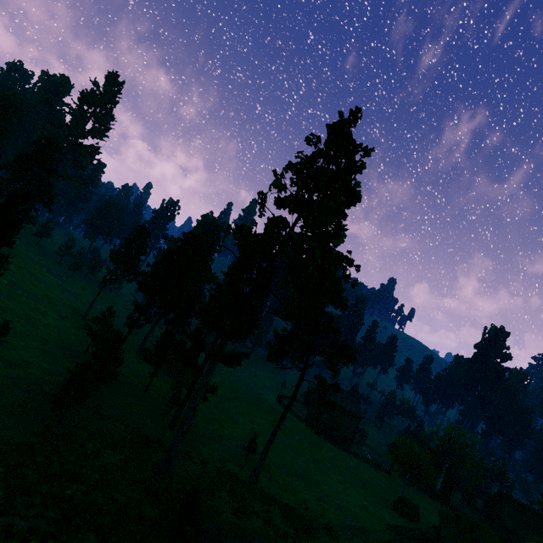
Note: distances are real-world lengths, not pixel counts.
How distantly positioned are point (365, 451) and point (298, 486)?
48595mm

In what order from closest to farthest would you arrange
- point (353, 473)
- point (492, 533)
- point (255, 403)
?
point (492, 533) → point (353, 473) → point (255, 403)

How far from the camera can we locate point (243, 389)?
237 feet

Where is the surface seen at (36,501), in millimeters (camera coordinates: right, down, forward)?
(-13825, 13575, 16000)

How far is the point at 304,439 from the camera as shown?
5641cm

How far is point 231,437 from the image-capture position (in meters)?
43.5

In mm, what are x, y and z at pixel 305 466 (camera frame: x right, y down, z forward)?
(5767, 32677, 45562)

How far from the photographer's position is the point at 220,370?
77.6 m

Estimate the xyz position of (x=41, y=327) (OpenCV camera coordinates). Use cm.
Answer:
(-3888, 956, 4600)

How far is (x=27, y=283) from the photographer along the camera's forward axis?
2175 inches

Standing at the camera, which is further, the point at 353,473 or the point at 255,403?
the point at 255,403

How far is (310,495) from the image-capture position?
3559 centimetres

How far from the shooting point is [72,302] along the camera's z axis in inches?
2485

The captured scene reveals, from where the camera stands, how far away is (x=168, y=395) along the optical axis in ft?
159

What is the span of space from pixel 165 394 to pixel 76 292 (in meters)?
42.3

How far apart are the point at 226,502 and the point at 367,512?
2278cm

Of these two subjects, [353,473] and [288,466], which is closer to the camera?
[288,466]

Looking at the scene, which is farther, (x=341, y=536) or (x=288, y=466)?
(x=288, y=466)

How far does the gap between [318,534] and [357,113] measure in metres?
44.0

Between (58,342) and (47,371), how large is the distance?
13.9 m

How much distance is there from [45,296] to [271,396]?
57.5 metres

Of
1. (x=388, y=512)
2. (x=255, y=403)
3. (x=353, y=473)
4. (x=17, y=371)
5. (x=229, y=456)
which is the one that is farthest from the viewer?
(x=255, y=403)

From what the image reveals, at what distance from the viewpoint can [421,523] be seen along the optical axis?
40.9m
